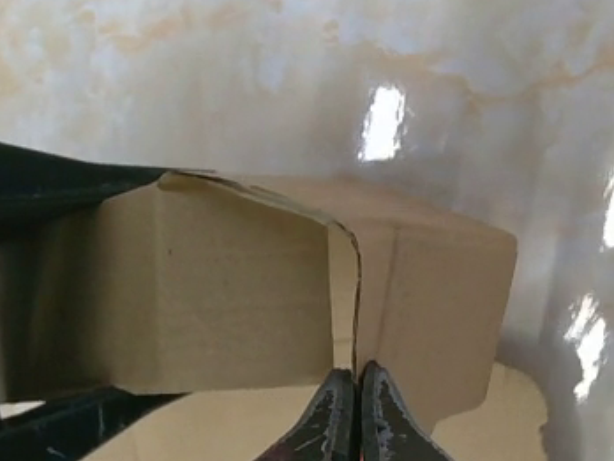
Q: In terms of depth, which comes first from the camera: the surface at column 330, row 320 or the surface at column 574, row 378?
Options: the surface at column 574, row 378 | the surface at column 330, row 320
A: the surface at column 330, row 320
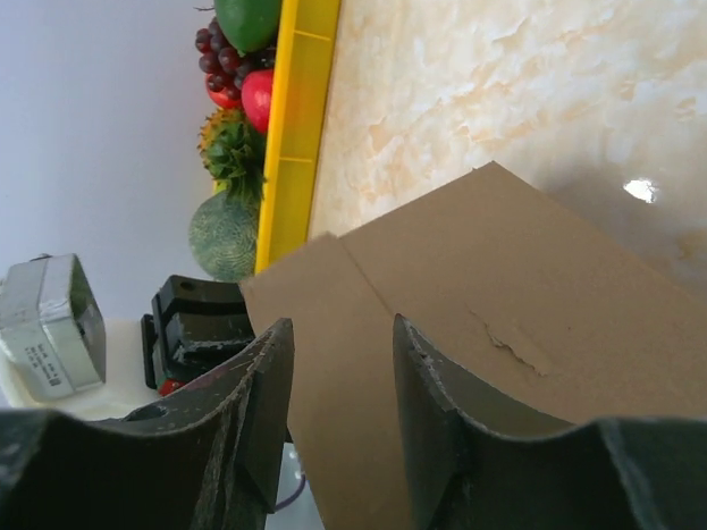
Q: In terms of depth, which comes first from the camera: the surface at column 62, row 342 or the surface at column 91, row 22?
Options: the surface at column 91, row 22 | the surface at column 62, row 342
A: the surface at column 62, row 342
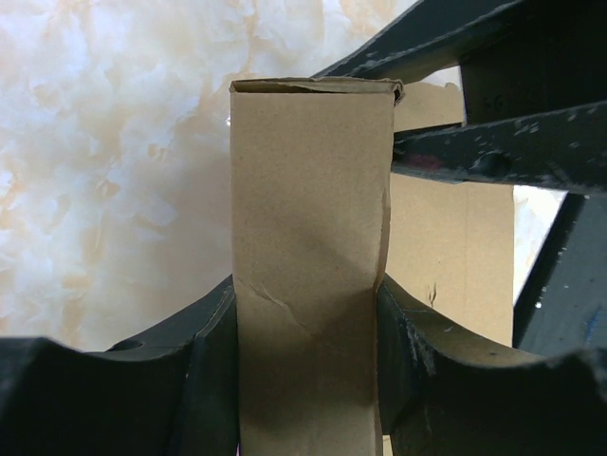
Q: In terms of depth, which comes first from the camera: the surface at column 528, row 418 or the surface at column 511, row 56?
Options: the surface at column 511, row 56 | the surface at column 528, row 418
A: the surface at column 528, row 418
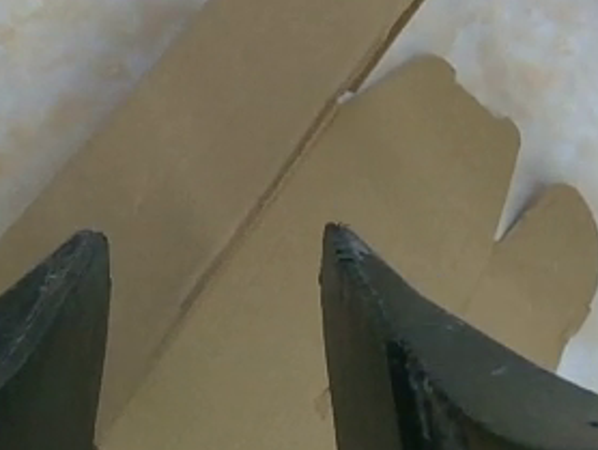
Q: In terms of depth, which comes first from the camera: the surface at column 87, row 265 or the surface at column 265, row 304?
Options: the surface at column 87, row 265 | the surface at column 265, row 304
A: the surface at column 87, row 265
